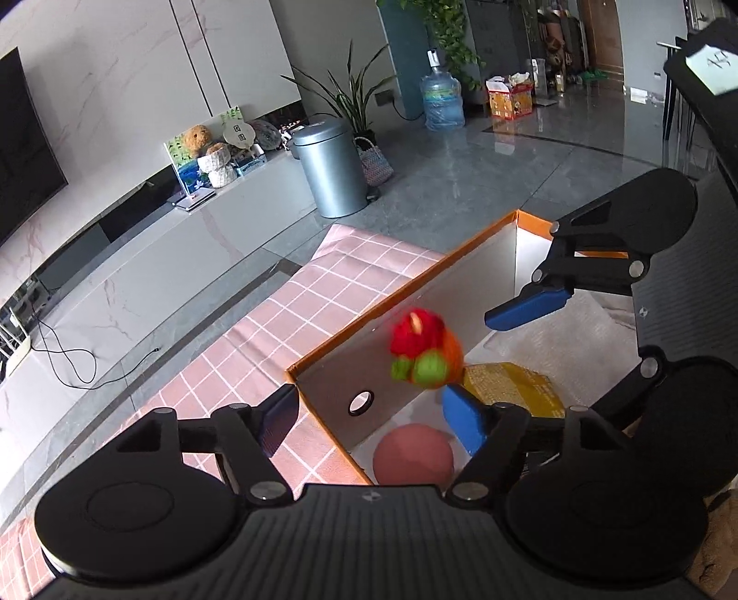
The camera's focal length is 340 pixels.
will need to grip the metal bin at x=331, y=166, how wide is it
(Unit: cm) 23.0
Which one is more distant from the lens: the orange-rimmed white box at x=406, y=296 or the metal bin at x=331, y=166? metal bin
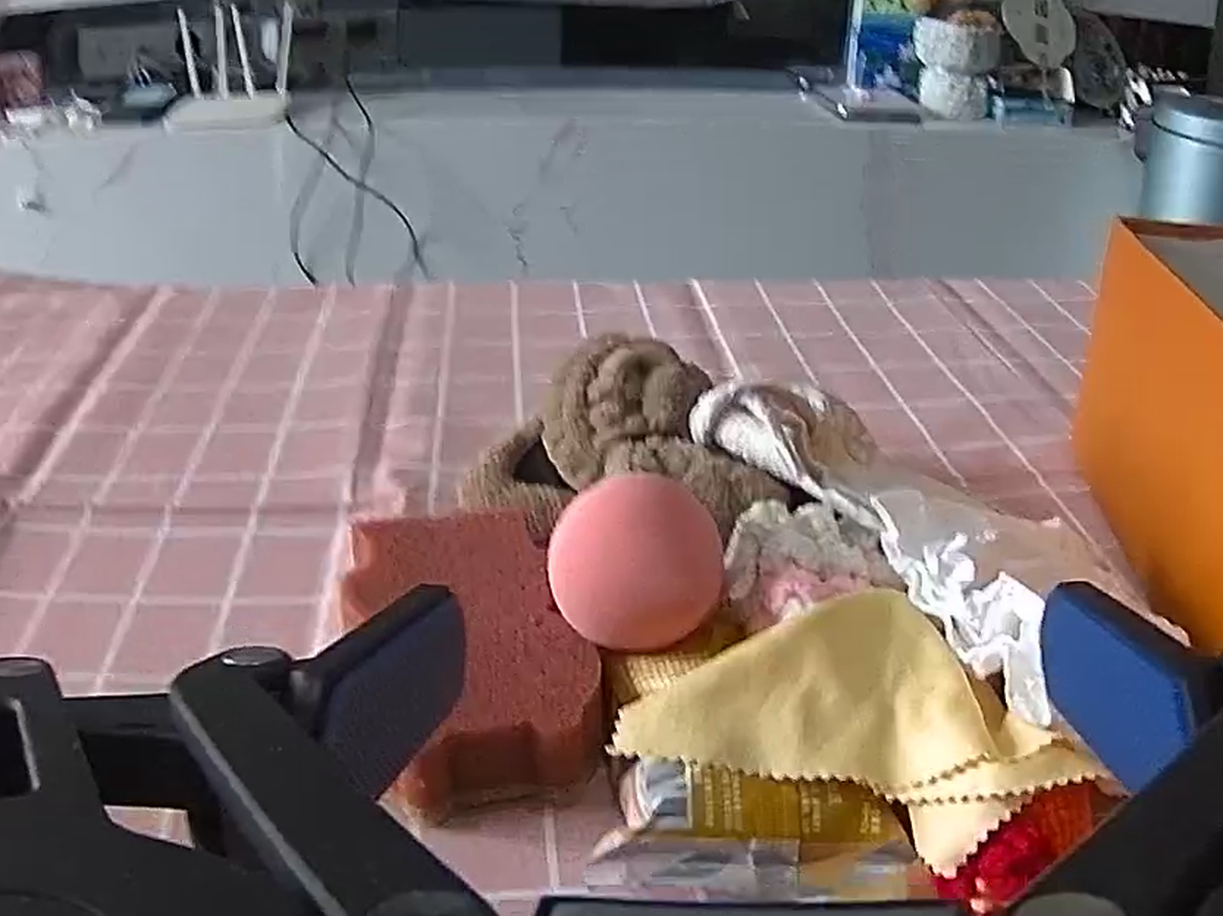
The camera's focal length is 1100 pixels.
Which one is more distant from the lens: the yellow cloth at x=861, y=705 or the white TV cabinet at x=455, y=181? white TV cabinet
